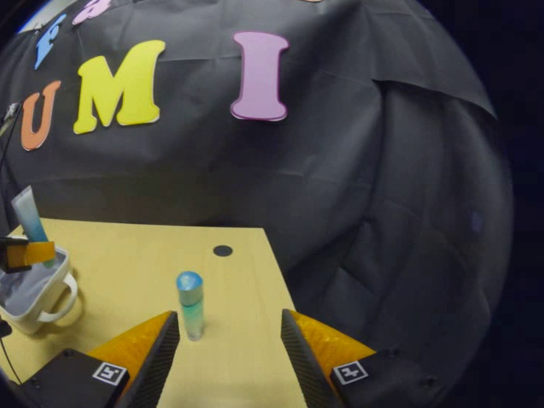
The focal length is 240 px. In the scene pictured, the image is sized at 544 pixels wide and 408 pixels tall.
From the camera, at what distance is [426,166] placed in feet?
1.98

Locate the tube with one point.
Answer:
[29,215]

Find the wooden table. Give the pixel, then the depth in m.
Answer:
[143, 272], 0.440 m

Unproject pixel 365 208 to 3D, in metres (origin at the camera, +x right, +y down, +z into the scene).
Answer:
(0.339, 0.012, 0.786)

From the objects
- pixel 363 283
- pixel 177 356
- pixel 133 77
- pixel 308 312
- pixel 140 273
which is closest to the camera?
pixel 177 356

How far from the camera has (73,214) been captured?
62.0 cm

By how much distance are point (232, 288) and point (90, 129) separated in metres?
0.70

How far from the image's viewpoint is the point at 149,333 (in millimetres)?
95

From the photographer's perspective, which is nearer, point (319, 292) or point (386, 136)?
point (386, 136)

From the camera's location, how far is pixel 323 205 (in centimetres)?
73.9

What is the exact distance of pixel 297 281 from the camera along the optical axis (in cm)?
84.0

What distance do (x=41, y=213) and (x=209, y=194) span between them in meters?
0.75

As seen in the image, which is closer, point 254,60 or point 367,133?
point 254,60

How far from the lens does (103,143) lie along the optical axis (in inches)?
21.89

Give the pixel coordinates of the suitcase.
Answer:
(36, 294)

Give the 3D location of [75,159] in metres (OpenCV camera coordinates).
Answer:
(-0.652, -0.190, 0.558)

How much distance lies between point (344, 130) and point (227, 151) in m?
0.38

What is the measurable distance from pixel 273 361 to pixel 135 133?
71.0 cm

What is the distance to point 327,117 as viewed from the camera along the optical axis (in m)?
0.66

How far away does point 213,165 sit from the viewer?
2.047 feet

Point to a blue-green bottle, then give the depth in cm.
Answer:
(191, 304), 25.8 cm
